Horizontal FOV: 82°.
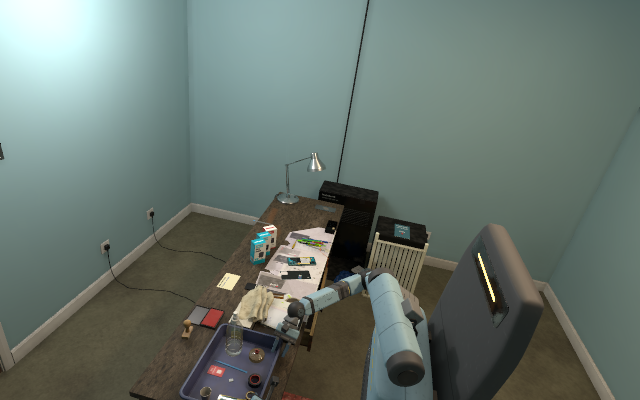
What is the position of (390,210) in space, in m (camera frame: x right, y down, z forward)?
(0.672, 0.100, 3.512)

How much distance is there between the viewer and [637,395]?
223.6 cm

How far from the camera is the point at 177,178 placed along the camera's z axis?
355.1 cm

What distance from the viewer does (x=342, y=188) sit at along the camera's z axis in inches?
131.40

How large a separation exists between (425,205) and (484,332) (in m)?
2.68

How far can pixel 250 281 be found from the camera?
1.94 meters

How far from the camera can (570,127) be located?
2.91m

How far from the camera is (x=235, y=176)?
3695 millimetres

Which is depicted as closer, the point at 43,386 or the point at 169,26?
the point at 43,386

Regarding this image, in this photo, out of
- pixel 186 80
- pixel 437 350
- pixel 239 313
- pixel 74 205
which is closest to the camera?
pixel 437 350

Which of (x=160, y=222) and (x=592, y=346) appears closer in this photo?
(x=592, y=346)

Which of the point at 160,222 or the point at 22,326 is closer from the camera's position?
the point at 22,326

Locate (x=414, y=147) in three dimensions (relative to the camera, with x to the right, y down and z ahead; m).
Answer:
(0.826, -0.459, 3.220)

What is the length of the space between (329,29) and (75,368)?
292.3 cm

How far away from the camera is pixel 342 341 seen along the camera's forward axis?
2.64 m

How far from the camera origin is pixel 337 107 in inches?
126.34

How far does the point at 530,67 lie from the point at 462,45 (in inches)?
21.11

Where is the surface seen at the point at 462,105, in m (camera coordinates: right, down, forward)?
(1.161, -0.770, 3.001)

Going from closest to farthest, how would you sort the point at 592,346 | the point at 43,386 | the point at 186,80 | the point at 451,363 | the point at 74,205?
the point at 451,363 < the point at 43,386 < the point at 74,205 < the point at 592,346 < the point at 186,80

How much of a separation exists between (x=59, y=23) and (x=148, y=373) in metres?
1.87

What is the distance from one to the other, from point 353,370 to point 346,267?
1.12m

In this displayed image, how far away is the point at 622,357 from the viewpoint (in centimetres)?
241.4

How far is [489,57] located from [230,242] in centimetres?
272.8
